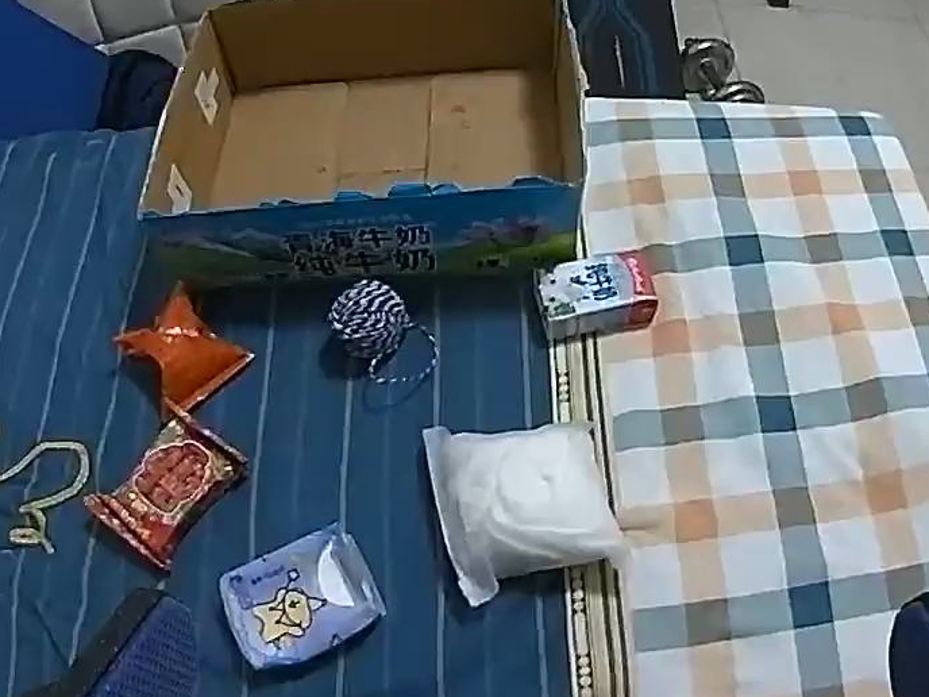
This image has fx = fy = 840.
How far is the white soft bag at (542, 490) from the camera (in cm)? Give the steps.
Actual size ~ 11.0 cm
Edges: (439, 521), (601, 473)
Apparent size = sqrt((601 - 439)**2 + (521 - 473)**2) = 169 px
Distance = focal length * actual size / apparent size = 840 * 11.0 / 169 = 54.7 cm
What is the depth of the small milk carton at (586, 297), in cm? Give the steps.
Actual size ~ 8.7 cm
Edges: (542, 307), (653, 284)
Apparent size = sqrt((653 - 542)**2 + (307 - 284)**2) = 113 px
Distance = focal length * actual size / apparent size = 840 * 8.7 / 113 = 64.7 cm
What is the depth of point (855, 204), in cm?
70.6
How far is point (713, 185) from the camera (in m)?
0.71
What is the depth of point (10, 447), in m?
0.58
